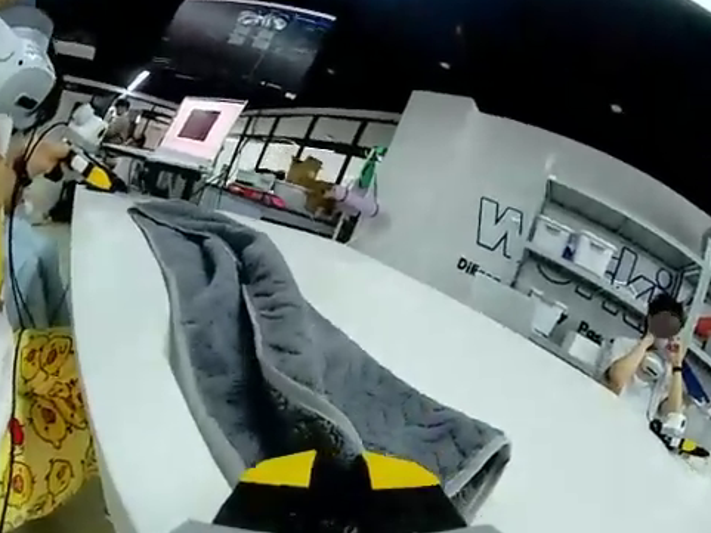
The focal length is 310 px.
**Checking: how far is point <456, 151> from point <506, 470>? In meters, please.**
3.098 m

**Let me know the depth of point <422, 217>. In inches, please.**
117.9 in

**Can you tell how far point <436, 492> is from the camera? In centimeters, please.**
7.3 cm

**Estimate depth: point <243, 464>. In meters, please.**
0.114 m

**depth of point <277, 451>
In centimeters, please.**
12.3 cm

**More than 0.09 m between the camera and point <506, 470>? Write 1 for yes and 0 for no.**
1

